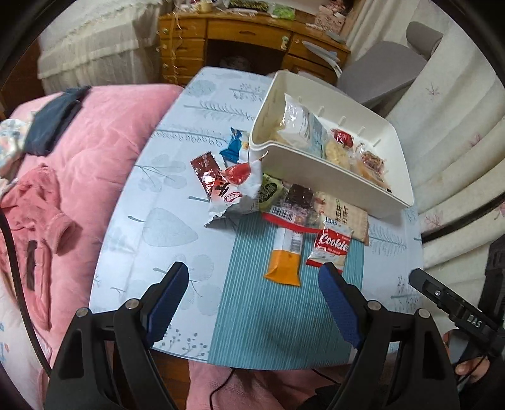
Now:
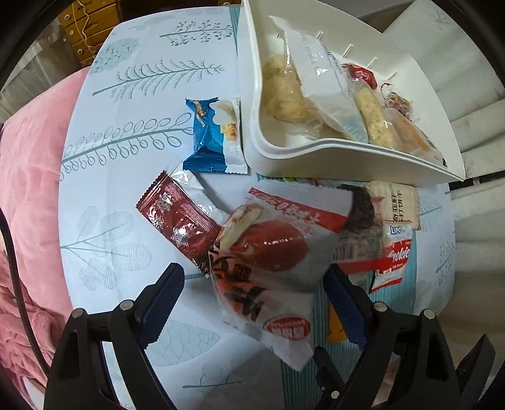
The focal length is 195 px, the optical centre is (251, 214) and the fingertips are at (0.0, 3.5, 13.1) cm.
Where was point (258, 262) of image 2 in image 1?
[233, 177]
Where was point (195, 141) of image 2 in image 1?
[228, 145]
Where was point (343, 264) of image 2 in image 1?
[282, 220]
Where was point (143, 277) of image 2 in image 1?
[176, 192]
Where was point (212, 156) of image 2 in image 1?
[233, 153]
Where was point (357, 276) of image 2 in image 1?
[292, 233]
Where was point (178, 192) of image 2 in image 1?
[212, 161]
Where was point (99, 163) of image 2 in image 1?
[179, 139]
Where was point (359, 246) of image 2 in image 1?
[297, 216]
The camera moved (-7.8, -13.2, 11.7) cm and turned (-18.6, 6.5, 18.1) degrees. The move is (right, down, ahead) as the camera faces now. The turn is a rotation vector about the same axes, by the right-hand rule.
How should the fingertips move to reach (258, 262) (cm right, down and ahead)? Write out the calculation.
Same point in image 1: (233, 177)
Lens distortion: small
Without the rotation = (233, 177) rotated by (18.6, -6.5, -18.1) degrees = (184, 117)
Parallax in y = 117 − 262 = -145 px
Pixels from centre = 117 − 214 = -97 px
Depth = (focal length × move down − pixels from centre × move ahead) / parallax = (195 × (-13.2) − (-97) × 11.7) / (-145) = (-2574 − (-1134.9)) / (-145) = -1439.1 / (-145) = 9.9 cm
Right of the camera = (x − centre x) × depth / focal length = (258 − 251) × 9.9 / 195 = 0.4 cm
Down from the camera = (y − centre y) × depth / focal length = (262 − 214) × 9.9 / 195 = 2.4 cm
Offset = (right, down, depth) − fingertips = (0.4, 2.4, 9.9) − (0.0, 3.5, 13.1) = (0.4, -1.1, -3.2) cm
Would the fingertips close on that exact spot? maybe
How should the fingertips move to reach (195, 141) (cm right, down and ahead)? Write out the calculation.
Same point in image 1: (228, 145)
Lens distortion: small
Without the rotation = (228, 145) rotated by (18.6, -6.5, -18.1) degrees = (162, 77)
Parallax in y = 77 − 141 = -64 px
Pixels from centre = 77 − 214 = -137 px
Depth = (focal length × move down − pixels from centre × move ahead) / parallax = (195 × (-13.2) − (-137) × 11.7) / (-64) = (-2574 − (-1602.9)) / (-64) = -971.1 / (-64) = 15.2 cm
Right of the camera ≈ -4.7 cm
Down from the camera ≈ -6.2 cm
Offset = (right, down, depth) − fingertips = (-4.7, -6.2, 15.2) − (0.0, 3.5, 13.1) = (-4.7, -9.7, 2.1) cm
Would the fingertips close on that exact spot? no
